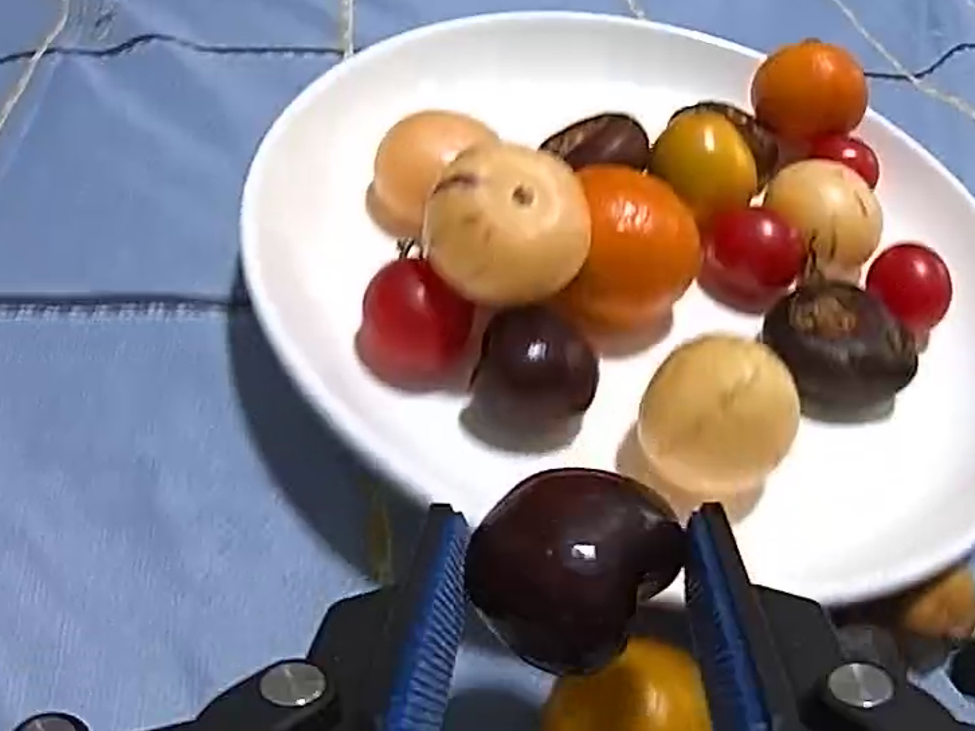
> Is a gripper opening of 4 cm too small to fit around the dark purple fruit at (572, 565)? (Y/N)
N
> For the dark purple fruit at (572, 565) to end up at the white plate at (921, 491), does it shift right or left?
right
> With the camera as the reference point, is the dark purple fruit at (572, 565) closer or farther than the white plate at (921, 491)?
closer
